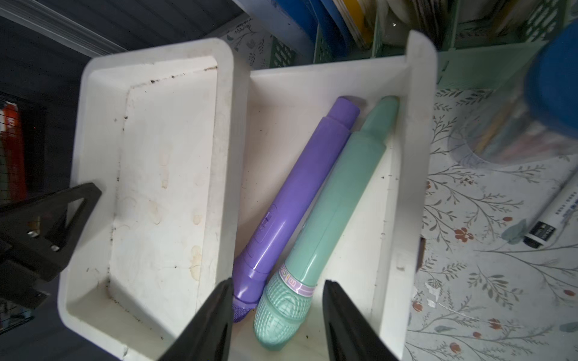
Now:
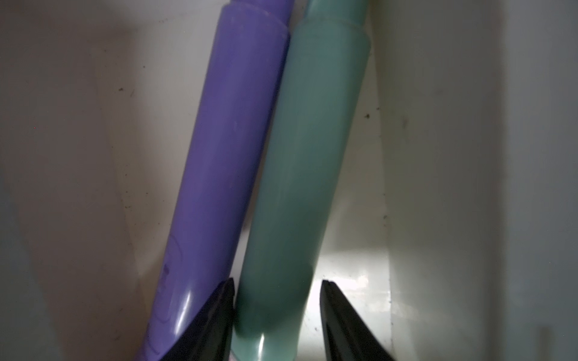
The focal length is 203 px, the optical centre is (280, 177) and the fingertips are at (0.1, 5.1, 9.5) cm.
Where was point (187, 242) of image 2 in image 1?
[283, 210]
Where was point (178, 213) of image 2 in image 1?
[282, 196]
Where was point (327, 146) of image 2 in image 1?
[358, 186]
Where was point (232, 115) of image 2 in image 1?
[318, 161]
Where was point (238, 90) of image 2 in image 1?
[324, 151]
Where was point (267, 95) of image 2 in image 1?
[336, 156]
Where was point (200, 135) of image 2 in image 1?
[302, 165]
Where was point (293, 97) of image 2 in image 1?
[348, 161]
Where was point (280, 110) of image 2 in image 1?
[341, 165]
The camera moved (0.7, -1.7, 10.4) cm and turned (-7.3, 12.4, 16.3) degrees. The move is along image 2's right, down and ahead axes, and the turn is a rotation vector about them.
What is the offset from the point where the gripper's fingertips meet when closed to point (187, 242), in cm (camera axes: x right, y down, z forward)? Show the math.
In image 1: (283, 210)
Lens distortion: small
Without the rotation = (283, 210) rotated by (7.3, -12.4, -16.3) degrees = (245, 189)
Parallax in x = 245 - 187 = 58 px
Pixels from centre = 245 - 280 = -35 px
Depth = (focal length · move right - pixels from centre · move ahead) / parallax = (203 · 0.7 - (-35) · 10.4) / 58 = (142.1 - (-364)) / 58 = 506.1 / 58 = 8.7 cm
Right of the camera ≈ -4.0 cm
Down from the camera ≈ 2.6 cm
Offset = (right, down, depth) - fingertips = (-4.0, 2.6, 8.7) - (0.1, 5.1, 9.5) = (-4.1, -2.5, -0.8) cm
Between the fingers? no
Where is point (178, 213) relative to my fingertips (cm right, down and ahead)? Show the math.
In image 1: (282, 196)
Lens distortion: small
Without the rotation = (282, 196) rotated by (7.3, -12.4, -16.3) degrees = (240, 175)
Parallax in x = 240 - 178 = 62 px
Pixels from centre = 240 - 280 = -40 px
Depth = (focal length · move right - pixels from centre · move ahead) / parallax = (203 · 0.7 - (-40) · 10.4) / 62 = (142.1 - (-416)) / 62 = 558.1 / 62 = 9.0 cm
Right of the camera = (x - centre x) · depth / focal length = (178 - 280) · 9.0 / 203 = -4.5 cm
Down from the camera = (y - centre y) · depth / focal length = (213 - 177) · 9.0 / 203 = 1.6 cm
Offset = (right, down, depth) - fingertips = (-4.5, 1.6, 9.0) - (0.1, 5.1, 9.5) = (-4.6, -3.5, -0.5) cm
Between the fingers? no
